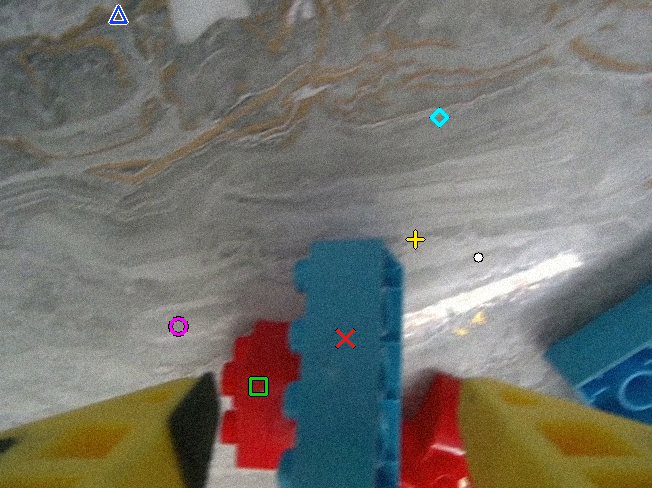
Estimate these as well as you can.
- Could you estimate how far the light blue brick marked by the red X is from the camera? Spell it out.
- Ten centimetres.
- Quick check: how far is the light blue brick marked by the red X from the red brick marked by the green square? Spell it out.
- Three centimetres.
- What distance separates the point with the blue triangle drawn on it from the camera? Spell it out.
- Twelve centimetres.
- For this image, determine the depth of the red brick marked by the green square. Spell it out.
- Eleven centimetres.
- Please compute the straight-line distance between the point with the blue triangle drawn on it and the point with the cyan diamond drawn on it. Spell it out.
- Ten centimetres.
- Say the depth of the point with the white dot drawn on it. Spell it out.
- Thirteen centimetres.
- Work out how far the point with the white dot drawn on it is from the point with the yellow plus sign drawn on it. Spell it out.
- Two centimetres.
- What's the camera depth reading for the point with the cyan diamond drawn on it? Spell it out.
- Twelve centimetres.
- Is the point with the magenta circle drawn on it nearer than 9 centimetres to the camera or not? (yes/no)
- No.
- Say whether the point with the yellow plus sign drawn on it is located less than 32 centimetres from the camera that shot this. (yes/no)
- Yes.
